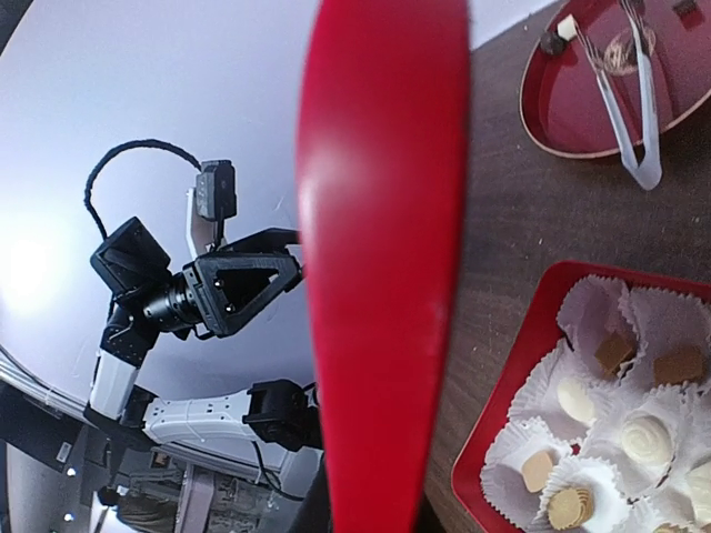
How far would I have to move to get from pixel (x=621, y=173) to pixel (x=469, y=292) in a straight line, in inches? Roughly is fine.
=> Roughly 8 in
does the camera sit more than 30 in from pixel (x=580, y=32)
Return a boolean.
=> False
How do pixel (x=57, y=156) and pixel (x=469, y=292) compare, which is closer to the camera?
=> Pixel (x=469, y=292)
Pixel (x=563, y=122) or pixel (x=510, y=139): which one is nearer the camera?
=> Pixel (x=563, y=122)
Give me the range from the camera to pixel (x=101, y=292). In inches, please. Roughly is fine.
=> Roughly 24 in
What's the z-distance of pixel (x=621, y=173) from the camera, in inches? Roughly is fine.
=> Roughly 10 in
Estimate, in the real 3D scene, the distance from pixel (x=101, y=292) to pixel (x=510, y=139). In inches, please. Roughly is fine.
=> Roughly 29 in
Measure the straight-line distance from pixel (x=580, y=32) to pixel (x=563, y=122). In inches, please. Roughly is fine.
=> Roughly 6 in
